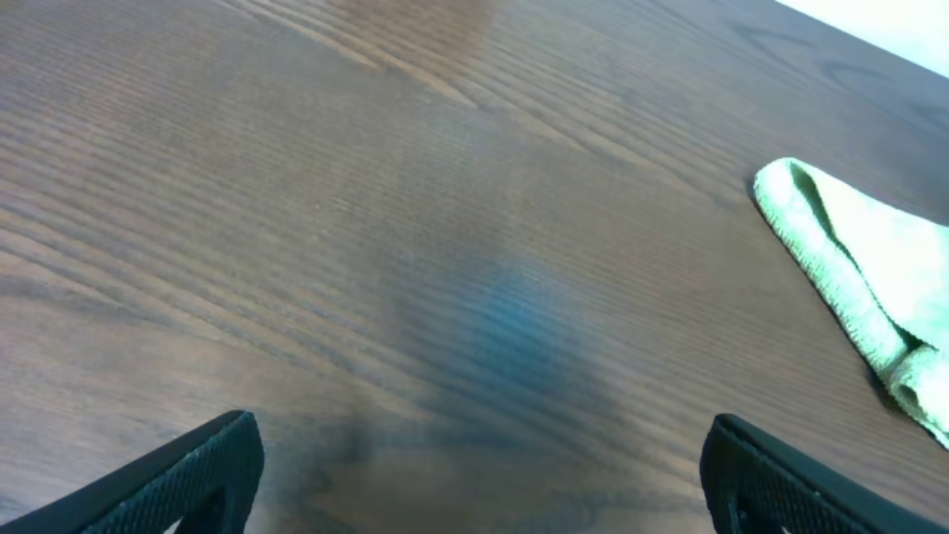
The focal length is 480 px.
For alignment with the cloth @ (868, 249), what lateral step should the arm take? [cm]
Probably 25.1 centimetres right.
If the hand keeps moving straight where it points, how far until the fingertips are level with the cloth @ (868, 249)? [cm]
Looks like 21.0 centimetres.
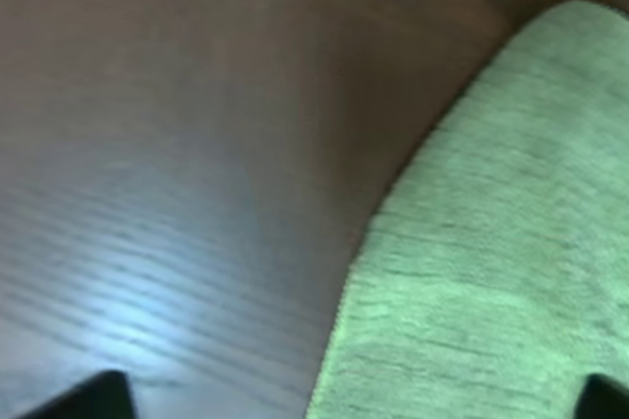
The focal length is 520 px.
For alignment with the cloth @ (612, 231), what lateral step should the arm take? [cm]
Probably 11.8 centimetres right.
If the hand keeps moving straight where it points, how far until the fingertips are level with the cloth @ (612, 231)? [cm]
Looks like 13.3 centimetres.
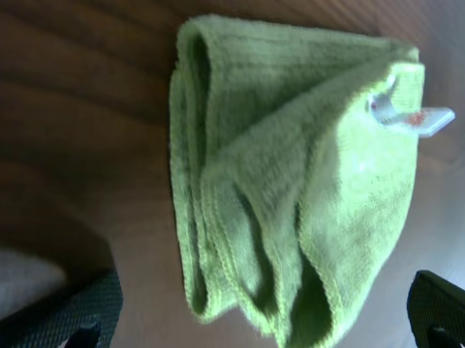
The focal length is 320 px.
For alignment with the cloth @ (293, 170), what lateral step should the arm take? [cm]
Probably 1.1 centimetres right.
If the hand keeps moving straight where it points, how far until the fingertips are level with the cloth @ (293, 170)? [cm]
Looks like 2.1 centimetres.
